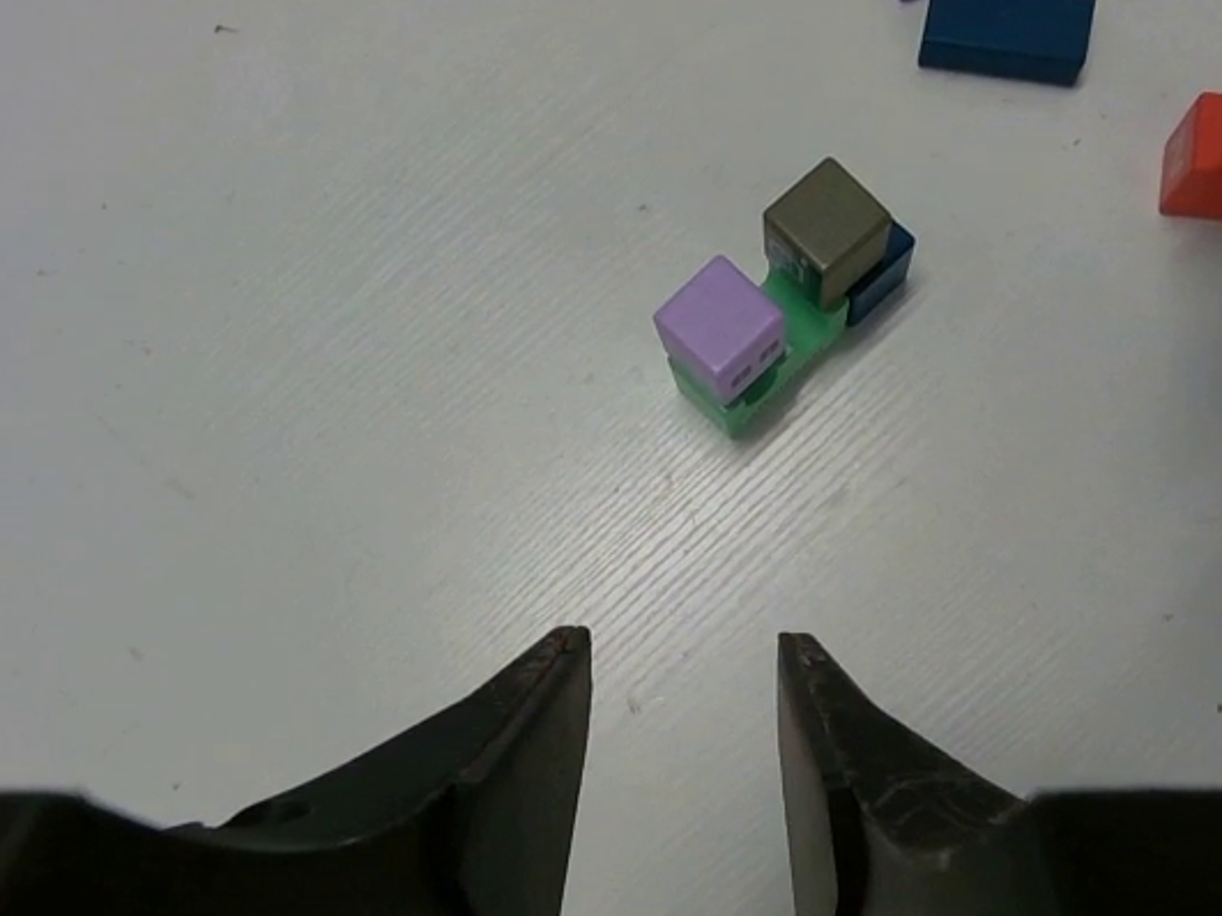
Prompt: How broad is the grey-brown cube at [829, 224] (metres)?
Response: 0.035 m

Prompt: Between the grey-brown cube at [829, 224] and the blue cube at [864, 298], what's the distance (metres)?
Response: 0.040 m

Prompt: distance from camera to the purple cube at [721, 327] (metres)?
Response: 0.274 m

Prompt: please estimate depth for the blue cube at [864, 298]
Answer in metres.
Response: 0.311 m

